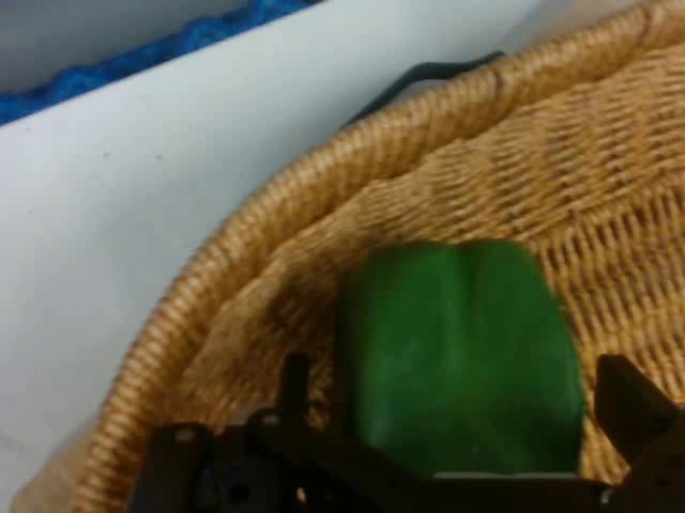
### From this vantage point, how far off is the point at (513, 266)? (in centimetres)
17.0 cm

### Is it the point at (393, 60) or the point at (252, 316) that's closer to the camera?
the point at (252, 316)

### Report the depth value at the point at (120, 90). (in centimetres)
24.0 cm

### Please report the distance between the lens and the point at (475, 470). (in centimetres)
15.4 cm

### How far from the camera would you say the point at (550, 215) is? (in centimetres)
23.1 cm

